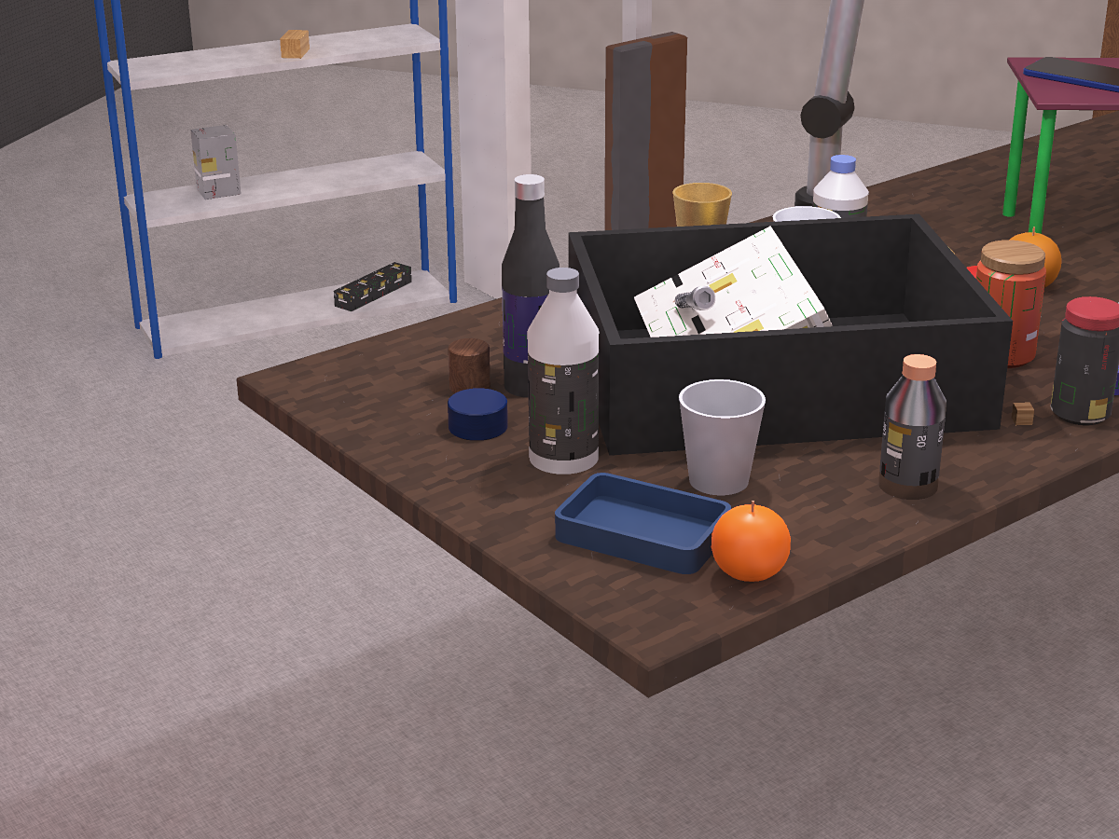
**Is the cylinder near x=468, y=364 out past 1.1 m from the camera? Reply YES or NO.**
YES.

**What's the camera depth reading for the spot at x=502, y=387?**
About 1.90 m.

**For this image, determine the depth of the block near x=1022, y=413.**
I'd say 1.80 m.

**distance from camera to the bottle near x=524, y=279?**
1.81 m or so.

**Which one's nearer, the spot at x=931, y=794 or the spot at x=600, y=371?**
The spot at x=600, y=371 is closer to the camera.

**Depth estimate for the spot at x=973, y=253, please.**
The depth is 2.23 m.

